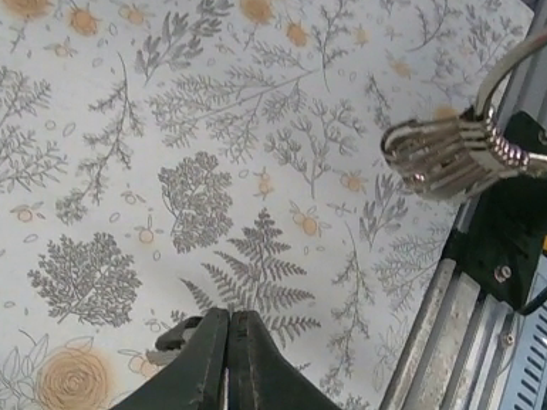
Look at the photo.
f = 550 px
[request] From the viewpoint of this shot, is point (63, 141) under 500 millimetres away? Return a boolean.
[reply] true
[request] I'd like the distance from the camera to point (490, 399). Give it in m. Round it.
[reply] 0.42 metres
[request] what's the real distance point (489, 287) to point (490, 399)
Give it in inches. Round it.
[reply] 4 inches
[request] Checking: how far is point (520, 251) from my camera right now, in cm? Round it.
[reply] 48 centimetres
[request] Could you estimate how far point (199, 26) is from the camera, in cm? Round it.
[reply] 42 centimetres
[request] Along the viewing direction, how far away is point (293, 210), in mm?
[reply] 400 millimetres
